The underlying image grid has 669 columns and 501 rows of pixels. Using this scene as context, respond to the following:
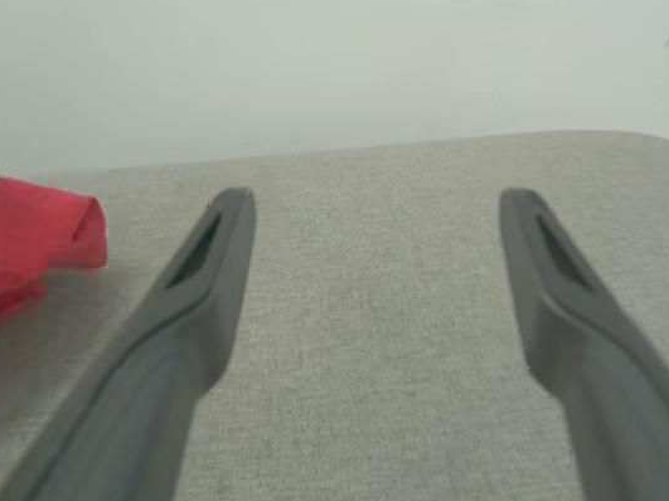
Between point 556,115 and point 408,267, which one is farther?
point 556,115

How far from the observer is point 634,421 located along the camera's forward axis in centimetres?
6.8

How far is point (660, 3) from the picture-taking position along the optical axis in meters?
0.590

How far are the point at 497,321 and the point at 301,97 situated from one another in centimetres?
39.1

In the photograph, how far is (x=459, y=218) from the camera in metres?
0.377

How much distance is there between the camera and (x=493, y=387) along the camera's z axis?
27.1 cm

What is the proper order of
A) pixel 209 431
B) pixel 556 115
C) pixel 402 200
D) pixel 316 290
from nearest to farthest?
pixel 209 431, pixel 316 290, pixel 402 200, pixel 556 115

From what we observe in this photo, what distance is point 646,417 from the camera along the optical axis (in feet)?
0.221

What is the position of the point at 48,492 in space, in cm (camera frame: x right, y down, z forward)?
(-2.8, 2.4, 6.5)

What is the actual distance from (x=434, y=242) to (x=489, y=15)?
0.341 m

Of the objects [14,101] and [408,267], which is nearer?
[408,267]

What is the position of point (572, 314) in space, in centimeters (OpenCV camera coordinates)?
(3.1, 0.8, 8.0)

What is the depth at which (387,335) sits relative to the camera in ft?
0.974

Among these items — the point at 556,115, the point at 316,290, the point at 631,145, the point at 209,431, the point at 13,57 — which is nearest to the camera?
the point at 209,431

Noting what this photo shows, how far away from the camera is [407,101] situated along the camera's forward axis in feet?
2.078

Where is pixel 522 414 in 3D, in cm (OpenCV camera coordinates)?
(7.8, 6.7, 26.0)

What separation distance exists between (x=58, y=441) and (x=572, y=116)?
0.676 m

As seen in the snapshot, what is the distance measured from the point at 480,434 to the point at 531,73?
1.569 ft

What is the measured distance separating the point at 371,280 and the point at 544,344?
0.247m

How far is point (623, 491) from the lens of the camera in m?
0.065

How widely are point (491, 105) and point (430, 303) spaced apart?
1.300 ft

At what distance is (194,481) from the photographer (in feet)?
0.803

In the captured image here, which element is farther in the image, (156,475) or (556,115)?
(556,115)
